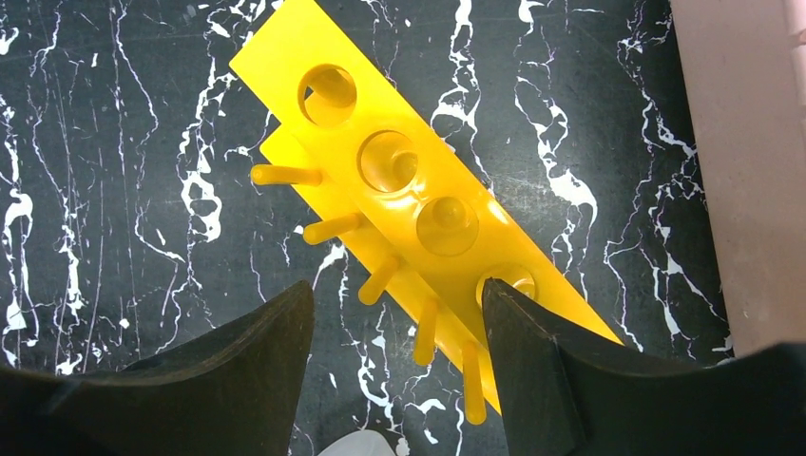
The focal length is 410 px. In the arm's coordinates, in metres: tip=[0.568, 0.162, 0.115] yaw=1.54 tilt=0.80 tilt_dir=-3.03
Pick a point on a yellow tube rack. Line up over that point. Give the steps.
Yellow tube rack: at (418, 199)
Spot straight below the gripper: (398, 263)
Offset right in the picture ~ 0.014 m
Offset up in the picture ~ 0.029 m
Picture right, in the arm's axes = (cos(yaw), sin(yaw)) = (cos(1.54), sin(1.54)) = (0.031, 1.000)
Picture up, in the arm's axes = (-sin(yaw), cos(yaw)) = (-1.000, 0.031)
Move = offset right * picture right + offset up * picture up = 0.014 * (0.031, 1.000) + 0.029 * (-1.000, 0.031) = (-0.029, 0.015) m
Target = tip + move = (0.568, 0.162) + (-0.029, 0.015) = (0.539, 0.177) m
Distance to move = sqrt((-0.029)**2 + 0.015**2) = 0.033 m
Lined up already (within 0.02 m)? 0.033 >= 0.02, so no
